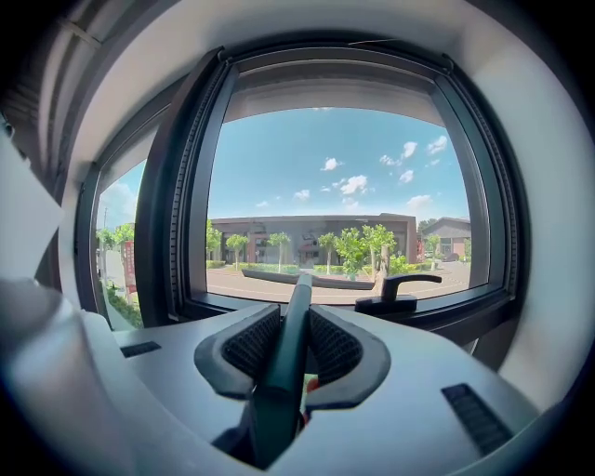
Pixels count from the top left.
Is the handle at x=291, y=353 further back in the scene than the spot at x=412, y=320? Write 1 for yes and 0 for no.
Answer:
0
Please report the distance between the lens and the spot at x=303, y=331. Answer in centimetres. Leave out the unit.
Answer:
9.4
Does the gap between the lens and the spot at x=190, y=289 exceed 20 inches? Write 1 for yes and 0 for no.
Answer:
0
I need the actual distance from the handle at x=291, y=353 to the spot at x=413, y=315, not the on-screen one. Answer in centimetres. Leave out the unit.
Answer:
21.8
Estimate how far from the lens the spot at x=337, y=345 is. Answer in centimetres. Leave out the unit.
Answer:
6.6
